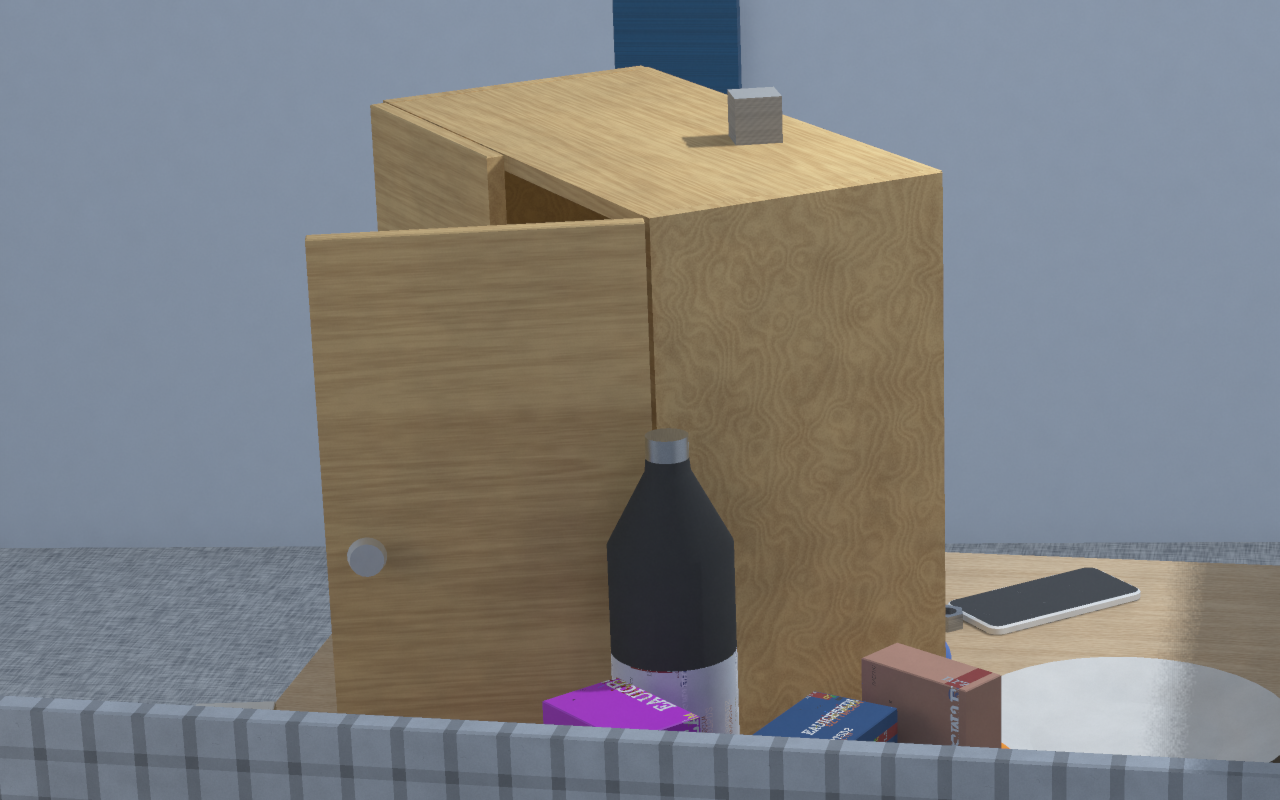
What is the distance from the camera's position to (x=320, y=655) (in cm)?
261.9

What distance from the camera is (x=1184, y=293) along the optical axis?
5.115 m

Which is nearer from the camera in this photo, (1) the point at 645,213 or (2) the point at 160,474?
(1) the point at 645,213

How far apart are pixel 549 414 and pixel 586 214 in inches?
20.09

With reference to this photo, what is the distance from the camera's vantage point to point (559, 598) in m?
2.229

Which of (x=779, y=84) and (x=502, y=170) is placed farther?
(x=779, y=84)

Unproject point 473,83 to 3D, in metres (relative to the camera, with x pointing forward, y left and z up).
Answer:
(5.107, 0.270, 0.514)

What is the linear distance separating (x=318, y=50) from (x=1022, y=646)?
2.772 m

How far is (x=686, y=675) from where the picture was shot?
215.2cm

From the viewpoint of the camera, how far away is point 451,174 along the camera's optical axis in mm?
2429

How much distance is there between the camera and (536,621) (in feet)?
7.327

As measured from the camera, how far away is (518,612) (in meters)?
2.230

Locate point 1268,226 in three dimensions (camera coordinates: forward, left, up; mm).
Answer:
(5070, -1014, 280)

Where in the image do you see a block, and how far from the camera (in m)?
[755,116], 2.364 m

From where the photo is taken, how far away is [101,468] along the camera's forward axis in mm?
5361

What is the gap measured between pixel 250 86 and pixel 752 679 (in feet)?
9.901

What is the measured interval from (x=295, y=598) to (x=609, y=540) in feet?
9.930

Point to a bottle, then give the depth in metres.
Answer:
[675, 590], 2.133 metres
